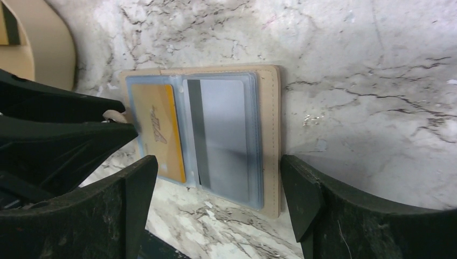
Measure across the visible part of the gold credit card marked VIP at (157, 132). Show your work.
True size ~ 8.6 cm
Edges: (150, 84), (164, 177)
Size in the image = sqrt((164 - 150)**2 + (177 - 84)**2) = 94 px
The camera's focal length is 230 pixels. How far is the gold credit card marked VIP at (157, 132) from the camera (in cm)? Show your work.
Distance from the camera = focal length * true size / size in the image = 230 * 8.6 / 94 = 21.0 cm
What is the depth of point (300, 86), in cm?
13.4
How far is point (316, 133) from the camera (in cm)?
13.7
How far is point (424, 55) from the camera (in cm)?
10.0
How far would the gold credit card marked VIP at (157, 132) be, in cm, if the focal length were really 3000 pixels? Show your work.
Distance from the camera = focal length * true size / size in the image = 3000 * 8.6 / 94 = 274.5 cm
